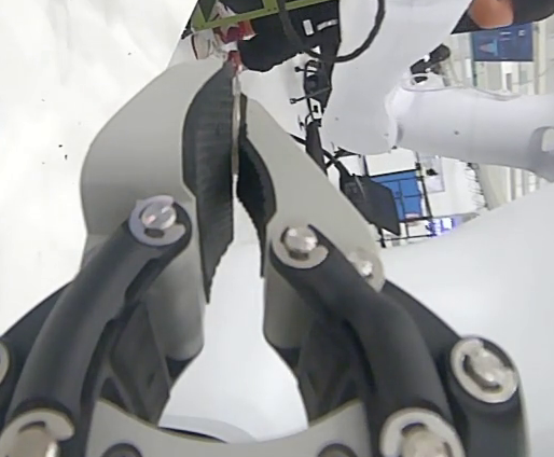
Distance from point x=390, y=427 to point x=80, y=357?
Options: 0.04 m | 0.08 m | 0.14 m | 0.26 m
0.04 m

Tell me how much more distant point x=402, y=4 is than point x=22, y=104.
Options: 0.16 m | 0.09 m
0.09 m

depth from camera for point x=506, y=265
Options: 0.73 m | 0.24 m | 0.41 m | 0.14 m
0.41 m

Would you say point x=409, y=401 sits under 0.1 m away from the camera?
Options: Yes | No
Yes

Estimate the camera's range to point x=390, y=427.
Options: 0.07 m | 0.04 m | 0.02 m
0.07 m

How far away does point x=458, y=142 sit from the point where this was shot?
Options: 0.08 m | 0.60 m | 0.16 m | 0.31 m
0.60 m

